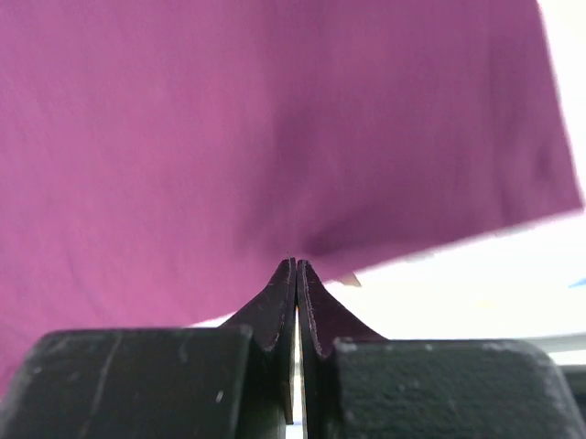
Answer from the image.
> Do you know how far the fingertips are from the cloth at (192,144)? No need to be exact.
roughly 6 cm
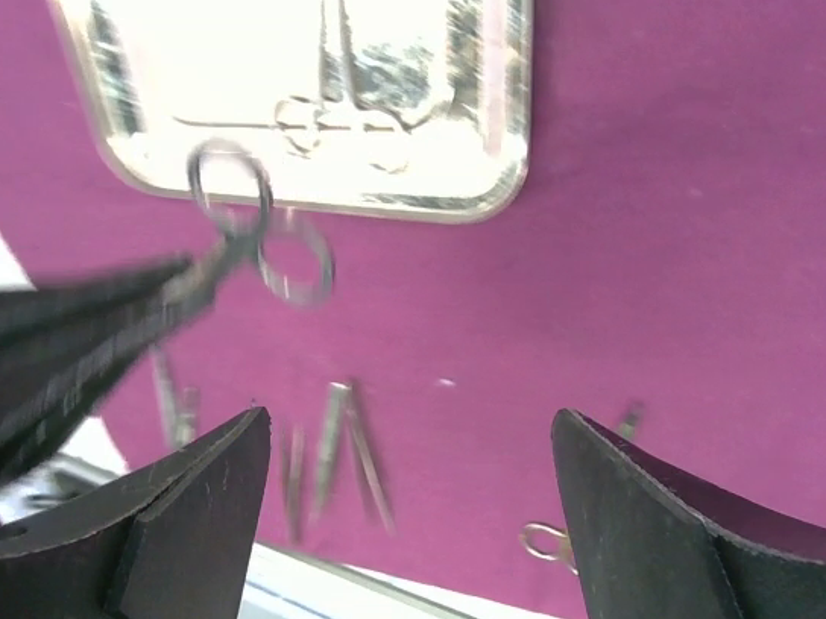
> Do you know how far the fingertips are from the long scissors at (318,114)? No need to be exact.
roughly 18 cm
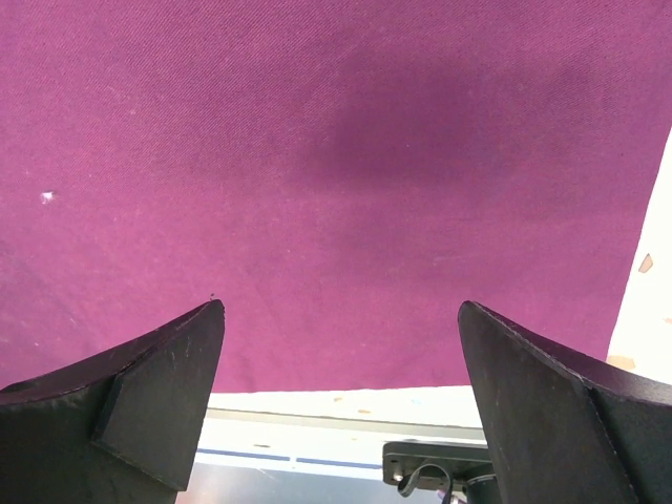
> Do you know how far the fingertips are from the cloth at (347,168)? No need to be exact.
roughly 6 cm
